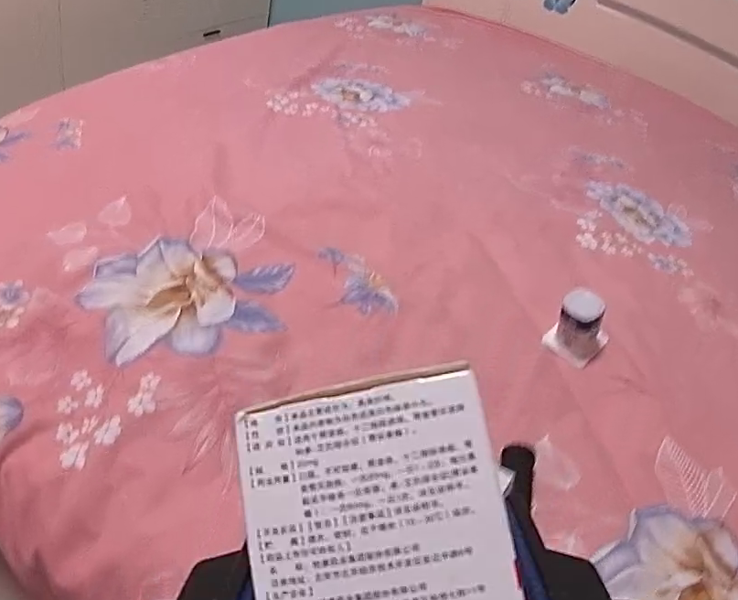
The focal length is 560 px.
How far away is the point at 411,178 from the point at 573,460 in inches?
20.59

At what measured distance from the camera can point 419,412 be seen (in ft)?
0.302

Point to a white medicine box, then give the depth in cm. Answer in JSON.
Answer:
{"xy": [373, 545], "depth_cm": 8.3}

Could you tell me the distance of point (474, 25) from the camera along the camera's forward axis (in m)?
1.894

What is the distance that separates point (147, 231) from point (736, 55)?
78.31 inches

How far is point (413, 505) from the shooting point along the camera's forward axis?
8.5 centimetres

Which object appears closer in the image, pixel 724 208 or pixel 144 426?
pixel 144 426

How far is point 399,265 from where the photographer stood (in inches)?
26.90

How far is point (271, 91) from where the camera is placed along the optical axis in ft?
3.556

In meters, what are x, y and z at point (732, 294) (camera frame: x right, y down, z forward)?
(0.599, -0.029, 0.792)

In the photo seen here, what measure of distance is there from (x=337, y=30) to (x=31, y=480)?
1.510m

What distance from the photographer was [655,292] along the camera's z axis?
748mm

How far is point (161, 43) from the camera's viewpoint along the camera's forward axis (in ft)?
7.224

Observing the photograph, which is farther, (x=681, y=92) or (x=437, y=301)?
(x=681, y=92)

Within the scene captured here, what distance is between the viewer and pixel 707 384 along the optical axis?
1.995 feet

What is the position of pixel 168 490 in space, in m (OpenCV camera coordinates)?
(-0.164, 0.150, 0.415)

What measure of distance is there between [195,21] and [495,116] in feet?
5.912

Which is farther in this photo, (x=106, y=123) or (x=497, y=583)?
(x=106, y=123)
